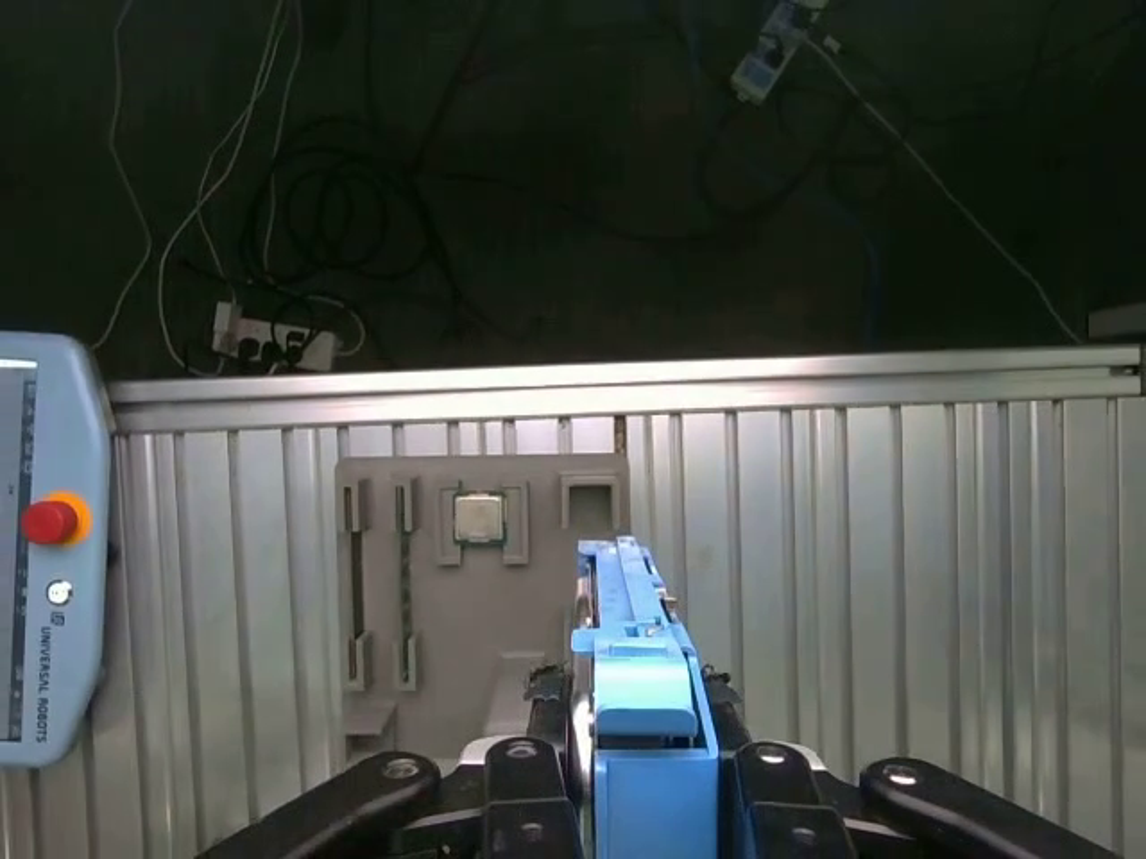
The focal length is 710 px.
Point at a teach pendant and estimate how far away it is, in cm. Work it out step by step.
Pixel: (36, 573)
Edges: (56, 335), (56, 759)
Span in pixels = 759 − 335 = 424 px
True span ≈ 28.8 cm
Distance = focal length × true span / span in pixels = 710 × 28.8 / 424 = 48.2 cm
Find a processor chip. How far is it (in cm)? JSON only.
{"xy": [475, 519], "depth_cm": 48.7}
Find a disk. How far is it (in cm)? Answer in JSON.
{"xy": [632, 673], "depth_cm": 12.4}
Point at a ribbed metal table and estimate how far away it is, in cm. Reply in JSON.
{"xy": [860, 535], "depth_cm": 50.9}
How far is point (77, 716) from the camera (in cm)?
47.8
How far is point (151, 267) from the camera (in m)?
1.35
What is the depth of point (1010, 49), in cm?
129.9
